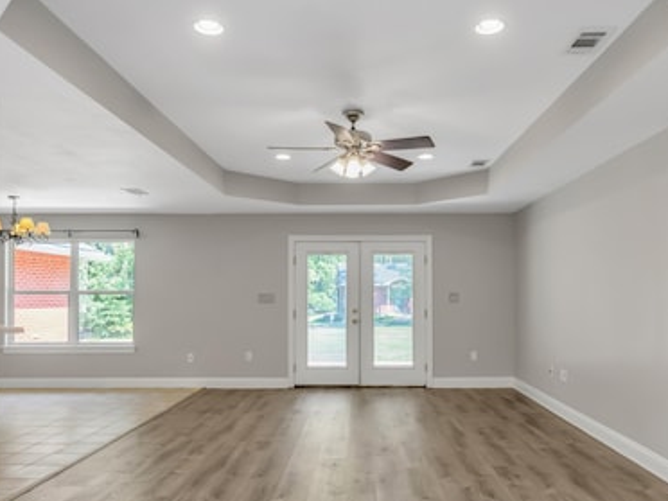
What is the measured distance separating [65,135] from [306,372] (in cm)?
490

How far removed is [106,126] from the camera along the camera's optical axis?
4.08 meters

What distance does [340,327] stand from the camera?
8.33 meters

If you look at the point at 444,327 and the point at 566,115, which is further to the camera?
the point at 444,327

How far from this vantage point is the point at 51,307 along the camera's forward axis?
28.2ft

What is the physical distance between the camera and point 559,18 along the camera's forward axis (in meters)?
2.94

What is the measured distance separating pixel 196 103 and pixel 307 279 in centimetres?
427

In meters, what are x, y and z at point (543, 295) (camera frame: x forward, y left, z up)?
(6.95, -2.43, -0.52)

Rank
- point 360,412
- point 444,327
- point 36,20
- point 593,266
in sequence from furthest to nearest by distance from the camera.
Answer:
1. point 444,327
2. point 360,412
3. point 593,266
4. point 36,20

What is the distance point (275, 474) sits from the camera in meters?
4.33

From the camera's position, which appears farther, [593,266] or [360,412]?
[360,412]

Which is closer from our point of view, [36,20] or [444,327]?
[36,20]

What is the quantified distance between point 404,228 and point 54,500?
5497mm

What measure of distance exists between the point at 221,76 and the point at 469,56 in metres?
1.51

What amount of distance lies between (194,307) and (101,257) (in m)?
1.49

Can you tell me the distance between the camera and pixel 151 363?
837 centimetres

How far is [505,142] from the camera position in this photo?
548 centimetres

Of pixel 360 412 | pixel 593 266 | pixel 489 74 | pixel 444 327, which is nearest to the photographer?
pixel 489 74

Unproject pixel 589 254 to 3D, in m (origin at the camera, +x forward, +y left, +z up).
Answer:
(5.54, -2.38, -0.03)

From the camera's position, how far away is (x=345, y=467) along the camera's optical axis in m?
4.48

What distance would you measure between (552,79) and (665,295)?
1703mm

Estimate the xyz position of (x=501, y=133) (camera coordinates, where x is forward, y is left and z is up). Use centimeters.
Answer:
(516, -145, 100)

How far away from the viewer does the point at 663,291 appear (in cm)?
416
